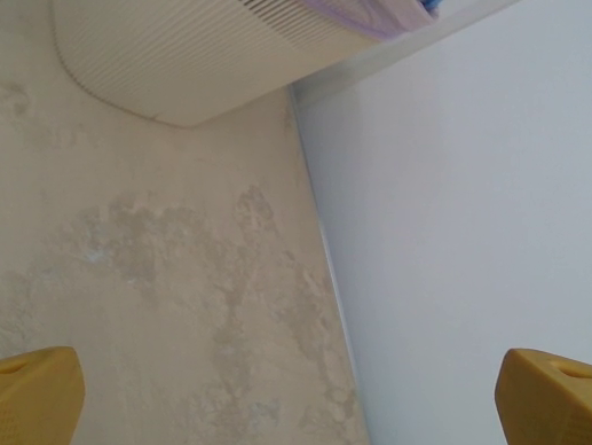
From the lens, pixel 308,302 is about 65.7 cm away.
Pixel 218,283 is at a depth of 51.7 cm.
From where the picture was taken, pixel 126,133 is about 46.4 cm away.
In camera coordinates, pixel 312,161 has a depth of 86.4 cm.
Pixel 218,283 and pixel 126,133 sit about 19.2 cm from each other.
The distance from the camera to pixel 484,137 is 68.9 cm.
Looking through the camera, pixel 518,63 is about 66.7 cm away.
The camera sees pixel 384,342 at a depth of 76.4 cm.
